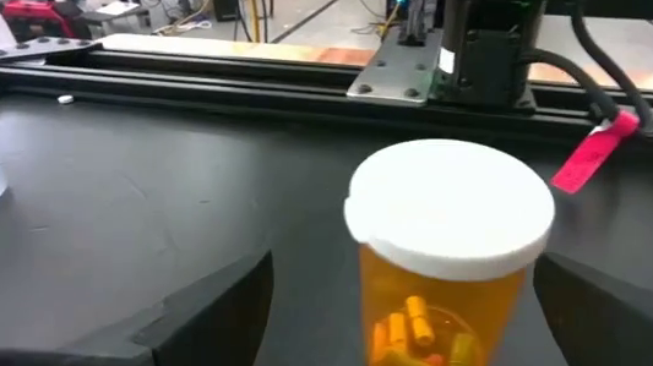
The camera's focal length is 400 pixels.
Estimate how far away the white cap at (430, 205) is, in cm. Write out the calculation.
Actual span ≈ 4.3 cm
Endpoints: (350, 189), (549, 229)
Span in the image = √((549 - 350)² + (229 - 189)²) = 203 px
Depth = focal length · actual span / span in the image = 400 · 4.3 / 203 = 8.5 cm
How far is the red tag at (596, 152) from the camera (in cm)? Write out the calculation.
Actual span ≈ 1.4 cm
Endpoints: (583, 140), (604, 160)
Span in the image = √((604 - 583)² + (160 - 140)²) = 29 px
Depth = focal length · actual span / span in the image = 400 · 1.4 / 29 = 19.3 cm
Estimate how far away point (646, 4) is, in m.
0.509
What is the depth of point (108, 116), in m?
0.268
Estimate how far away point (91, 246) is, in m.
0.166
